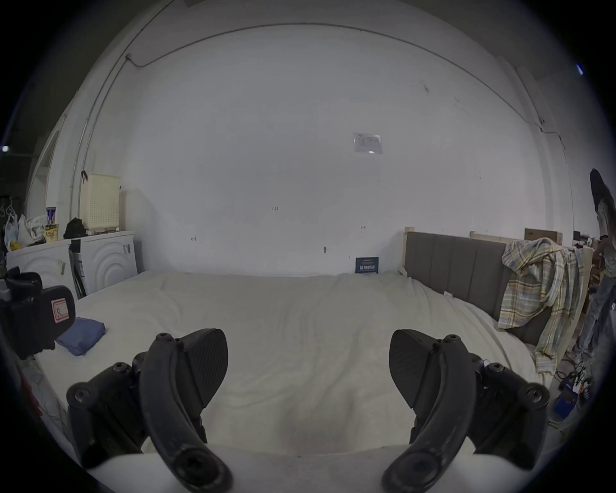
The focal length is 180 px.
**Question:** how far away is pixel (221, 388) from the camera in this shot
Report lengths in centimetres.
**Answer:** roughly 29.7 cm

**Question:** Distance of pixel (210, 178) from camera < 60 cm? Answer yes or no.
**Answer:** no

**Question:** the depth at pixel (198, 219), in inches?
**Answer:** roughly 46.6 in

